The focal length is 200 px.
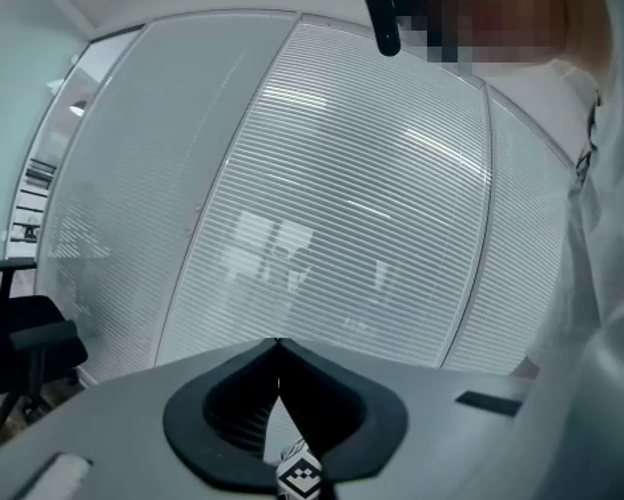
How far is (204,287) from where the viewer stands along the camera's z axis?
26.22 inches

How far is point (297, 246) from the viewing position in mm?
695

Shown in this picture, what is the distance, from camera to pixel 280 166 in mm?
699

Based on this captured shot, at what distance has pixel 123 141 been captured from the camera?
0.635 metres

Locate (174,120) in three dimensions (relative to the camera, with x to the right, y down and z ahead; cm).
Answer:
(-59.1, -59.3, 66.3)

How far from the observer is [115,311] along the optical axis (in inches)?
24.46

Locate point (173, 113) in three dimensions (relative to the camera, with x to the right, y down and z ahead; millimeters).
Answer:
(-606, -635, 663)

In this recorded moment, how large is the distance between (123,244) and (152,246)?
6.88 inches

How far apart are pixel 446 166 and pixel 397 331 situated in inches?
26.81

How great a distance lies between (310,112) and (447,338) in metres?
1.053

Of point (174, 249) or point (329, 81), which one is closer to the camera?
point (174, 249)

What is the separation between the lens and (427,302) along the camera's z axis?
2.379 ft

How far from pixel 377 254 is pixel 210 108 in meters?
0.908

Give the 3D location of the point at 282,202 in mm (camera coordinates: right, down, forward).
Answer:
(-101, -169, 696)

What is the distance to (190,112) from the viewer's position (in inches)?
26.39

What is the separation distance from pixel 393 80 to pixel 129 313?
1589 mm

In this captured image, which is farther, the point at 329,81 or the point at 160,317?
the point at 329,81

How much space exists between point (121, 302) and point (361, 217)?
1066mm

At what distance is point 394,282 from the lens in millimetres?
717

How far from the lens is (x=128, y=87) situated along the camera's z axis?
0.634 metres
